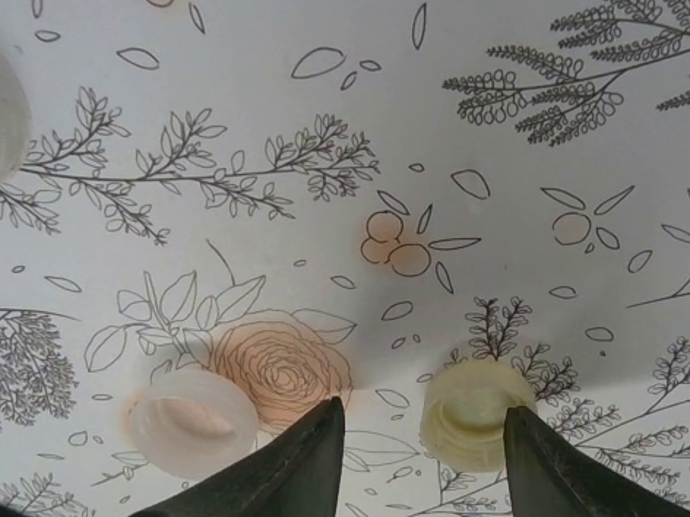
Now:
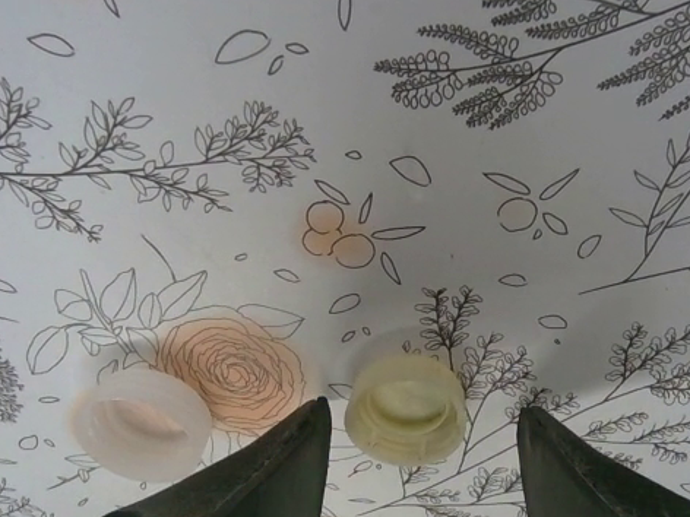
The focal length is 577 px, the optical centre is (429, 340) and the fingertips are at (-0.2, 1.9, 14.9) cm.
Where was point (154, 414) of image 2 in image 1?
[202, 414]
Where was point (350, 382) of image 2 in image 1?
[397, 388]
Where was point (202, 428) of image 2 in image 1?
[249, 430]
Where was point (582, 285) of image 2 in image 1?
[631, 299]
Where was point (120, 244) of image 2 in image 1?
[185, 248]
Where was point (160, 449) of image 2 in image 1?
[206, 448]
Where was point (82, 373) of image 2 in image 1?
[136, 371]
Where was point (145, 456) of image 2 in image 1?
[192, 455]
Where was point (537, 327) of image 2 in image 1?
[583, 339]
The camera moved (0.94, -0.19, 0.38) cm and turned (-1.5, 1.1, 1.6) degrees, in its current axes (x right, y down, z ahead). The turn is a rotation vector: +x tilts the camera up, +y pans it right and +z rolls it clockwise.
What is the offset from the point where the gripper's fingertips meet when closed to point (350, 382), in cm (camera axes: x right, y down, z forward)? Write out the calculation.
Same point in image 1: (397, 388)
Lens distortion: small
Without the rotation = (397, 388) rotated by (1.5, -1.1, -1.6) degrees = (387, 374)
Shift in x = 387 - 350 = 37 px
Pixels from centre = 387 - 429 = -42 px
Depth = (focal length * move right - pixels from centre * move ahead) / shift = (577 * 0.94 - (-42) * 0.38) / 37 = (542.38 - (-15.96)) / 37 = 558.34 / 37 = 15.1 cm
Right of the camera = (x - centre x) * depth / focal length = (350 - 429) * 15.1 / 577 = -2.1 cm
Down from the camera = (y - centre y) * depth / focal length = (382 - 340) * 15.1 / 577 = 1.1 cm
Offset = (right, down, depth) - fingertips = (-2.1, 1.1, 15.1) - (-0.2, 1.9, 14.9) = (-1.9, -0.8, 0.2) cm
Between the fingers? maybe
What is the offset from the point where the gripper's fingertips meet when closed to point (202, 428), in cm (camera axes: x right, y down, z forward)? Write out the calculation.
Same point in image 1: (249, 430)
Lens distortion: small
Without the rotation = (249, 430) rotated by (1.5, -1.1, -1.6) degrees = (240, 420)
Shift in x = 240 - 202 = 38 px
Pixels from centre = 240 - 429 = -189 px
Depth = (focal length * move right - pixels from centre * move ahead) / shift = (577 * 0.94 - (-189) * 0.38) / 38 = (542.38 - (-71.82)) / 38 = 614.2 / 38 = 16.2 cm
Right of the camera = (x - centre x) * depth / focal length = (202 - 429) * 16.2 / 577 = -6.4 cm
Down from the camera = (y - centre y) * depth / focal length = (428 - 340) * 16.2 / 577 = 2.5 cm
Offset = (right, down, depth) - fingertips = (-6.4, 2.5, 16.2) - (-0.2, 1.9, 14.9) = (-6.2, 0.6, 1.3) cm
Between the fingers? no
